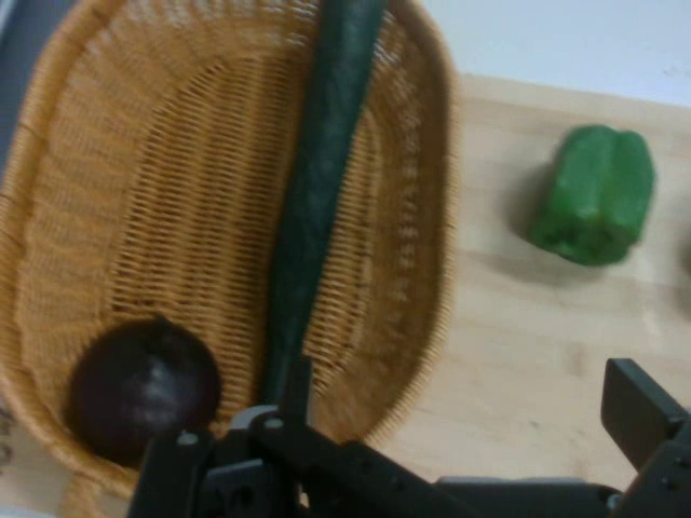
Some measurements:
measured depth of the wooden cutting board at (518, 357): 420 mm
the wicker basket at (65, 162) observed depth: 422 mm
the spot at (268, 179)/the long green cucumber at (319, 183) farther from lens: the spot at (268, 179)
camera depth of the green pepper at (596, 194): 394 mm
the spot at (475, 41) camera distance: 504 mm
excess range of the spot at (470, 60) relative to the dark purple onion at (144, 382): 136 mm
